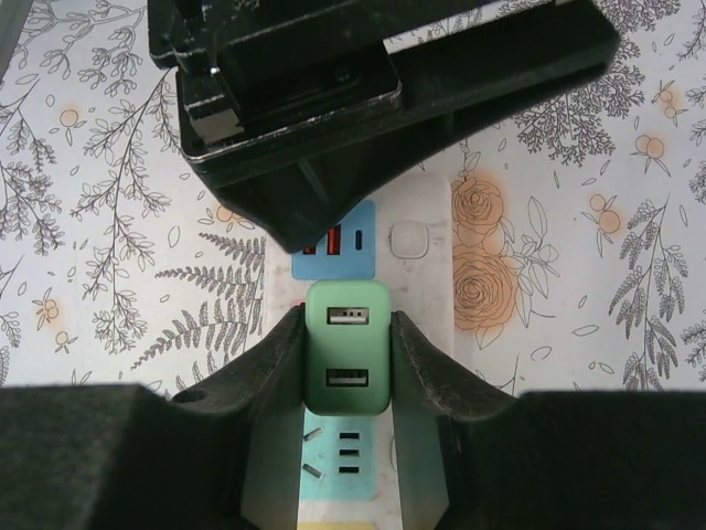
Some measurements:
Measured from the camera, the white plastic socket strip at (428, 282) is eighteen centimetres away.
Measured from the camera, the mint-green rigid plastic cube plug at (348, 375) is twelve centimetres away.
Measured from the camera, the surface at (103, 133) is twenty-two centimetres away.
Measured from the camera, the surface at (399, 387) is nine centimetres away.
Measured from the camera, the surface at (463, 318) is twenty-one centimetres away.
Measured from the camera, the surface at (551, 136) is twenty-two centimetres away.
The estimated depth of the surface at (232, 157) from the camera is nine centimetres.
